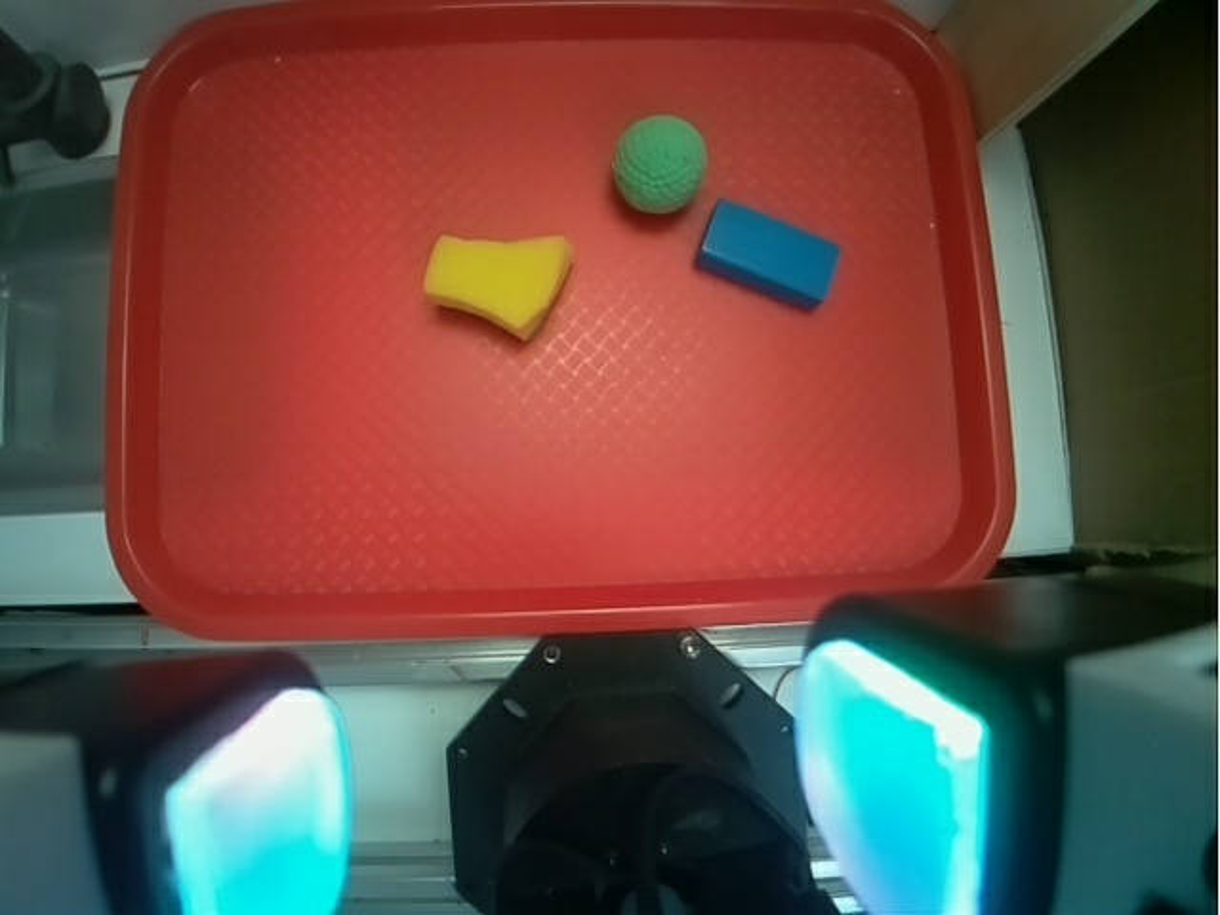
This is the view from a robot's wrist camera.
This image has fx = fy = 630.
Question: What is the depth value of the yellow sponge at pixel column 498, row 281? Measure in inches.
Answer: 10.6in

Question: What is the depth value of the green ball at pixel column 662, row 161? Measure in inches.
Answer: 10.5in

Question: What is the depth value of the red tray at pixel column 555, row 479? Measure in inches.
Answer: 11.6in

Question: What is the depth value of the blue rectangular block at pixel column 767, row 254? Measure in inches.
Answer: 11.2in

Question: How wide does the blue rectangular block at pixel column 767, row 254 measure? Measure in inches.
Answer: 1.3in

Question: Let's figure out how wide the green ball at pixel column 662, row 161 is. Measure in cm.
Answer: 4.2cm

